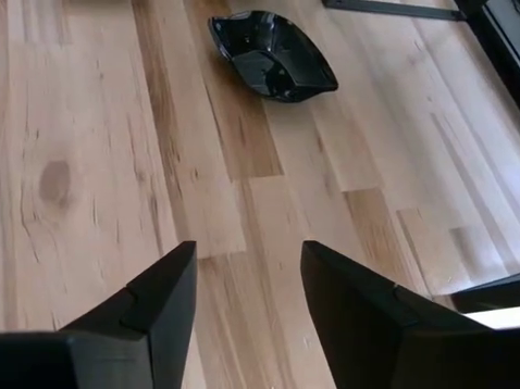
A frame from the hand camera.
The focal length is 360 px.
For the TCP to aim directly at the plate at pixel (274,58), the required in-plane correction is 3 cm right and 6 cm up.
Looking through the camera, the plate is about 28 cm away.
